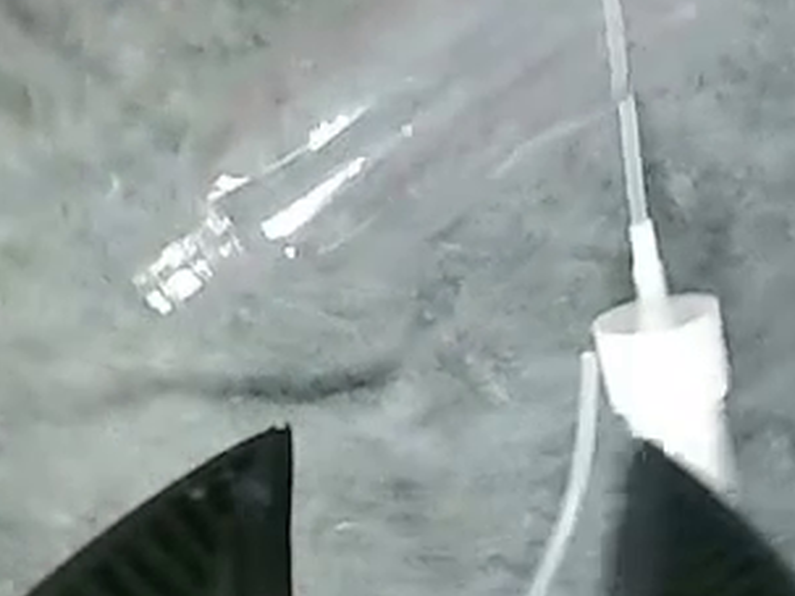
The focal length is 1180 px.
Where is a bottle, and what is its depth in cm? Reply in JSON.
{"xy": [387, 114], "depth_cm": 22.9}
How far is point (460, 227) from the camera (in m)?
0.234
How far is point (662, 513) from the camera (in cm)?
11.8
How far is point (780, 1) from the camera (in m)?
0.218
